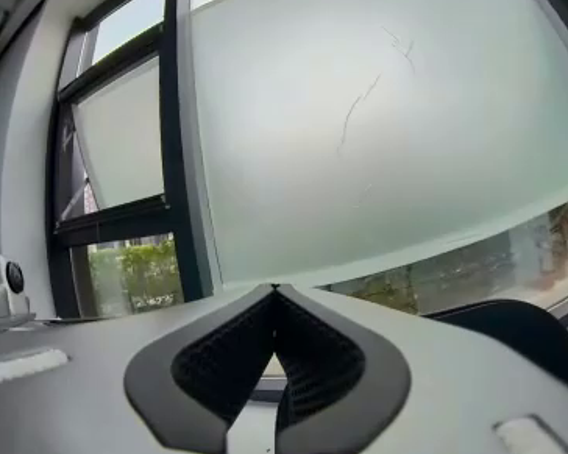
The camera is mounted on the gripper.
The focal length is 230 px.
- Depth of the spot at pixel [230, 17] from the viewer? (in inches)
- Somewhere near 27.7 in.
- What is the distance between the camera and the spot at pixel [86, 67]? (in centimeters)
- Its depth is about 93.9 cm.
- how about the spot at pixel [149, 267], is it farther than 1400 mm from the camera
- no
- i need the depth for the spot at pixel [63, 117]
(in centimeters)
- 89.6 cm from the camera.
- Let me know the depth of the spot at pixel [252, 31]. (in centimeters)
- Estimated at 68.8 cm.
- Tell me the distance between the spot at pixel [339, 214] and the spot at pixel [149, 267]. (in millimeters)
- It's about 756 mm.
